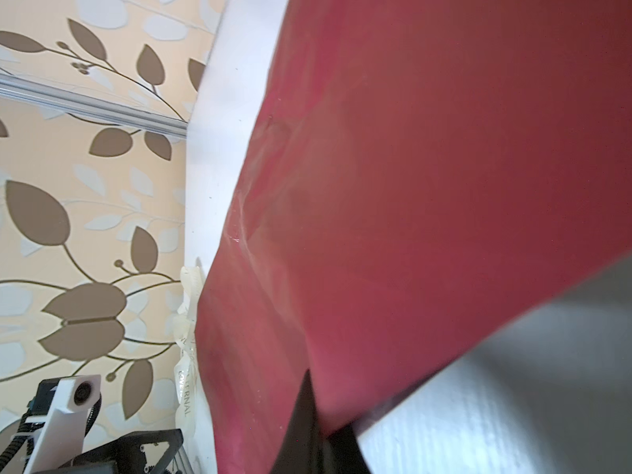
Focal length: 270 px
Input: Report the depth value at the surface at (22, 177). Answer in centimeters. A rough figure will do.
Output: 58
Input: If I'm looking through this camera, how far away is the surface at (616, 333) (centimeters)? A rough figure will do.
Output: 7
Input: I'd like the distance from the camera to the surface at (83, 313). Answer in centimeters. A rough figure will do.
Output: 59
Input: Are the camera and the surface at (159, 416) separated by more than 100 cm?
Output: no
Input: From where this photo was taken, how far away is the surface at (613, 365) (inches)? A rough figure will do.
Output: 3
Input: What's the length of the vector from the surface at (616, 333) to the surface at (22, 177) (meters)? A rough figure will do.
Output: 0.89
